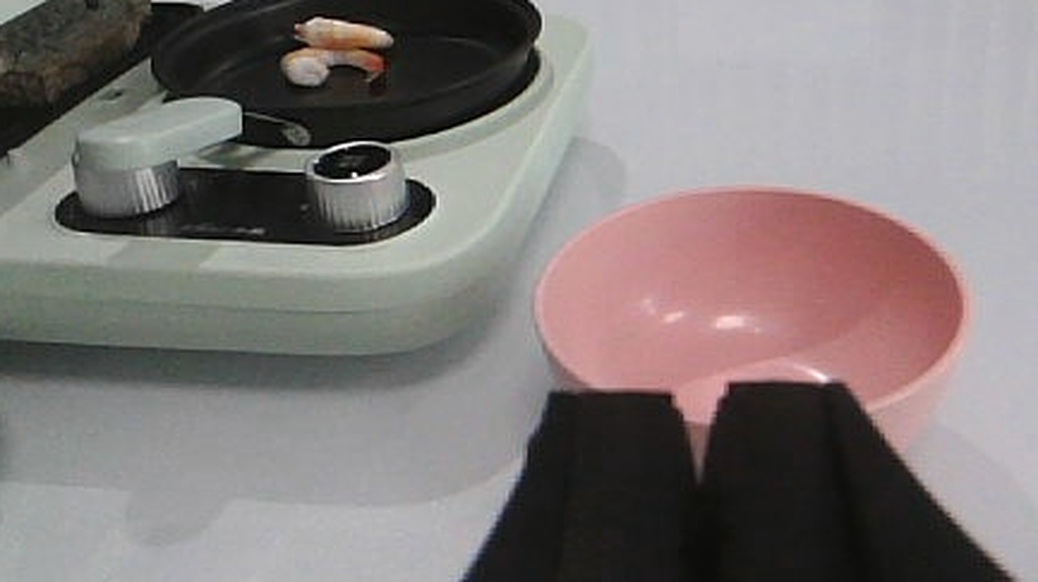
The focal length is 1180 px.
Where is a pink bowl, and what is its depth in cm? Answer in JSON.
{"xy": [691, 293], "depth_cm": 43.5}
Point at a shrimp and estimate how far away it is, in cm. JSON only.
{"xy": [303, 65], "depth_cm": 52.1}
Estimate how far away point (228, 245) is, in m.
0.391
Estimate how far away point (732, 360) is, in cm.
41.0
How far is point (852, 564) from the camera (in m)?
0.086
